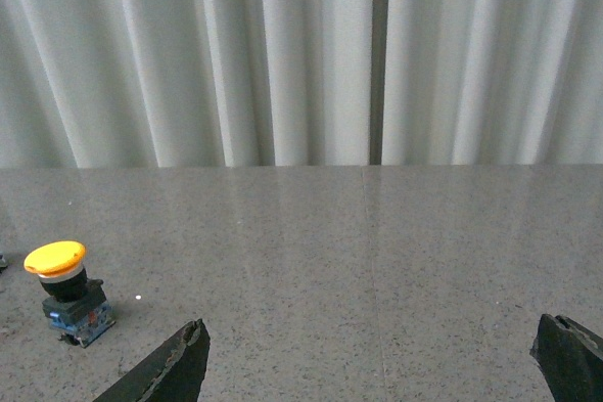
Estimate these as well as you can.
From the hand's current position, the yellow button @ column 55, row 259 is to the left.
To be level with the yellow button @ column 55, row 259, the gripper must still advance sixteen centimetres.
